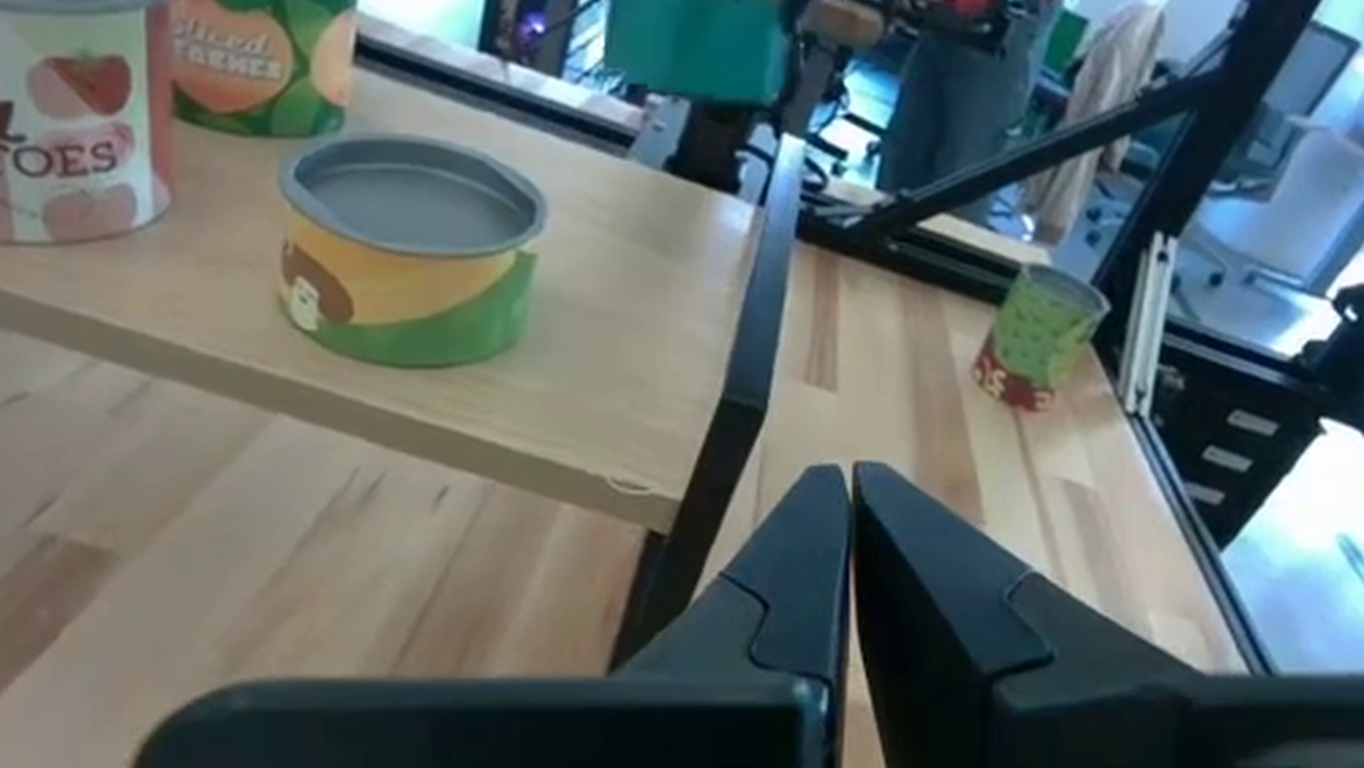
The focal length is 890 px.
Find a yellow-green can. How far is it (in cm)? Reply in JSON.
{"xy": [409, 260], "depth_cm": 20.2}
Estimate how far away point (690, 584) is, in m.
0.218
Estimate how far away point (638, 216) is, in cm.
33.0
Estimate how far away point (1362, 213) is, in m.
3.826
